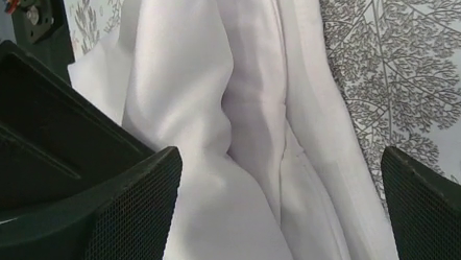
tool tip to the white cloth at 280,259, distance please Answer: Around 7.8 centimetres.
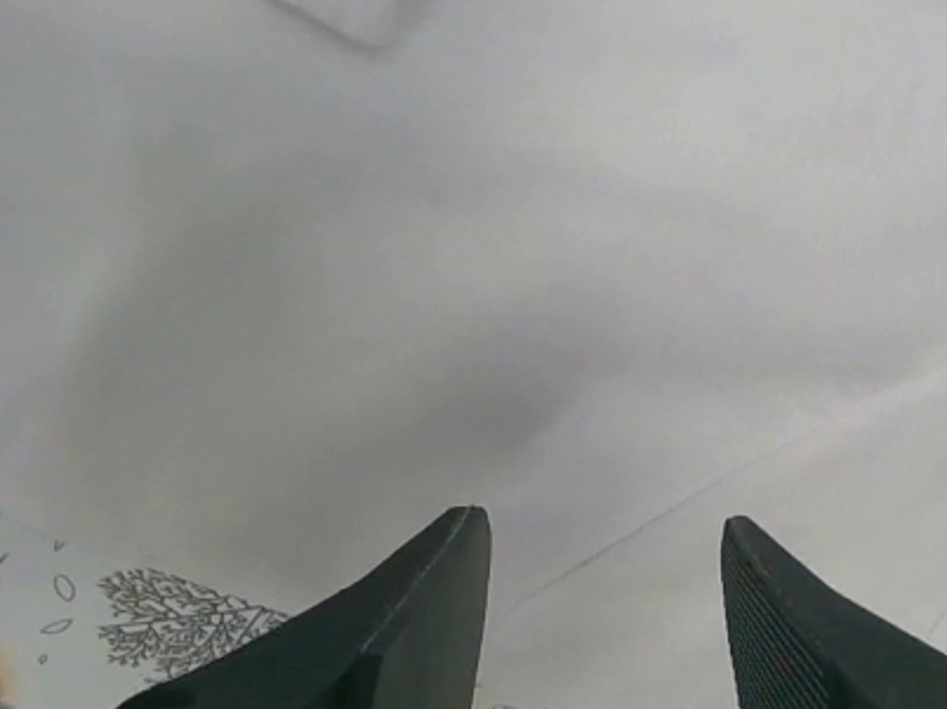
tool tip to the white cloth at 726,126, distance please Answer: Around 7.7 centimetres.
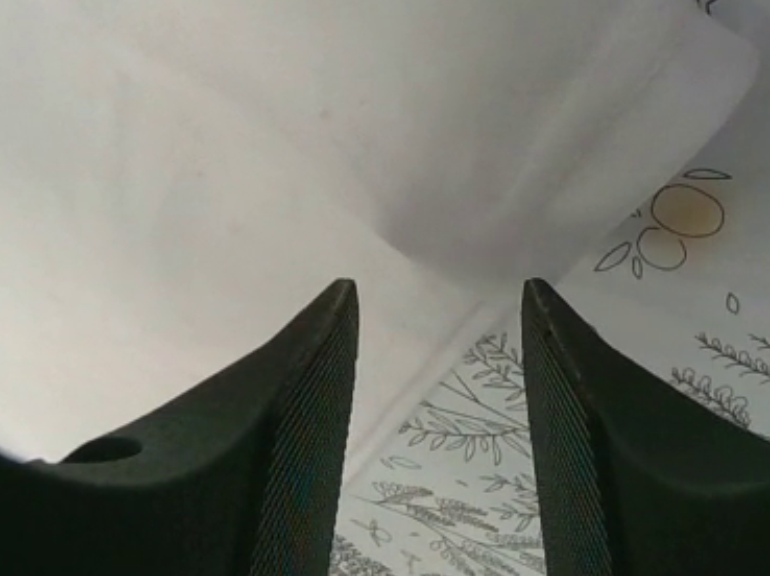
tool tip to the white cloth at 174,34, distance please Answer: Around 7.7 centimetres.
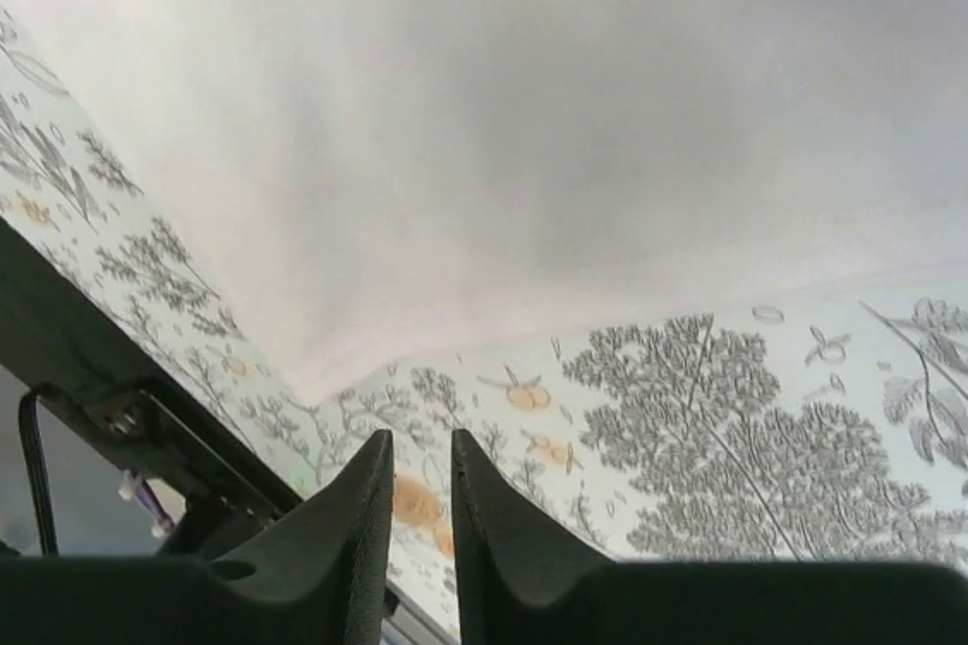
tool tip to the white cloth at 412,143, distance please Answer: Around 7.9 centimetres.
